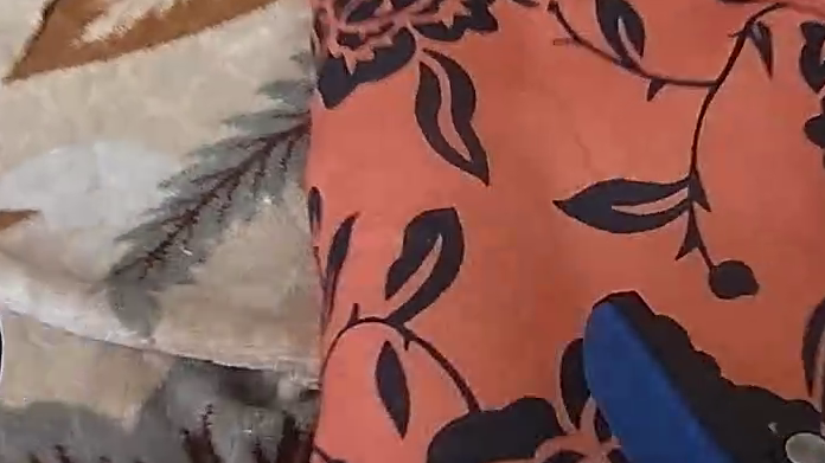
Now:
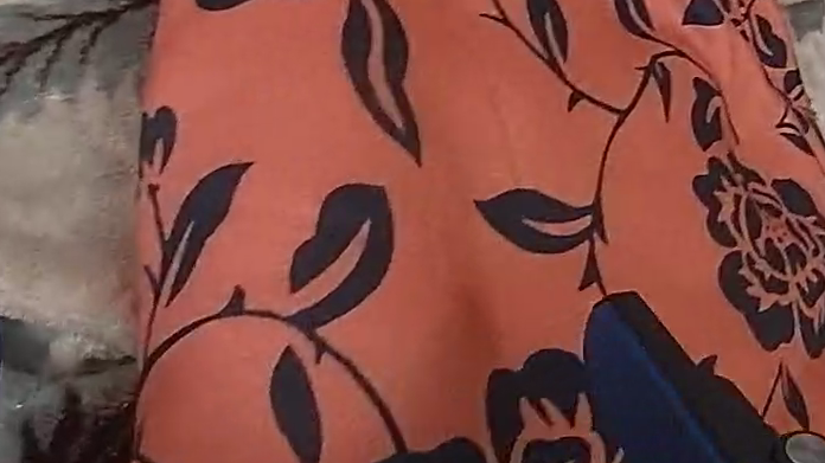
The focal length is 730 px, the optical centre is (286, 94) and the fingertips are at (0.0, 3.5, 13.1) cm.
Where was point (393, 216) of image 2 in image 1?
[463, 229]
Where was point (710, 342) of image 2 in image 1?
out of view
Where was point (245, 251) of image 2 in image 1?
[358, 278]
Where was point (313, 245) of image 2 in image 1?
[400, 263]
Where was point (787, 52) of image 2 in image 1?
out of view
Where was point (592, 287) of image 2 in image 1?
[691, 253]
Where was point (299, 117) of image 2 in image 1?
[388, 171]
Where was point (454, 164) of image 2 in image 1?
[530, 175]
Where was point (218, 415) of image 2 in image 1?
[346, 400]
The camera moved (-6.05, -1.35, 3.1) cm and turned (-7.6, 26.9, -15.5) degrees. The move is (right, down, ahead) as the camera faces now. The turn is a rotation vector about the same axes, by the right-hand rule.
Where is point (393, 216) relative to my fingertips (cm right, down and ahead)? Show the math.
Match in image 1: (463, 229)
Lens distortion: small
With the camera's turn undone = (463, 229) rotated by (7.6, -26.9, 15.5) degrees = (88, 126)
Parallax in x = 88 − 393 = -305 px
Pixels from centre = 88 − 286 = -198 px
Depth = (focal length × move right − pixels from centre × move ahead) ÷ parallax = (730 × (-6.05) − (-198) × 3.1) ÷ (-305) = (-4416.5 − (-613.8)) ÷ (-305) = -3802.7 ÷ (-305) = 12.5 cm
Right of the camera = (x − centre x) × depth ÷ focal length = (393 − 286) × 12.5 ÷ 730 = 1.8 cm
Down from the camera = (y − centre y) × depth ÷ focal length = (216 − 94) × 12.5 ÷ 730 = 2.1 cm
Offset = (right, down, depth) − fingertips = (1.8, 2.1, 12.5) − (0.0, 3.5, 13.1) = (1.8, -1.4, -0.6) cm
Between the fingers? maybe
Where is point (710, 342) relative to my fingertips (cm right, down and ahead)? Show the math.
Match in image 1: out of view, so can't triangulate
Depth by eye ≈ 14.6 cm
Right of the camera ≈ 10.2 cm
Down from the camera ≈ 5.9 cm
Offset = (right, down, depth) − fingertips = (10.2, 5.9, 14.6) − (0.0, 3.5, 13.1) = (10.2, 2.4, 1.5) cm
Between the fingers? no
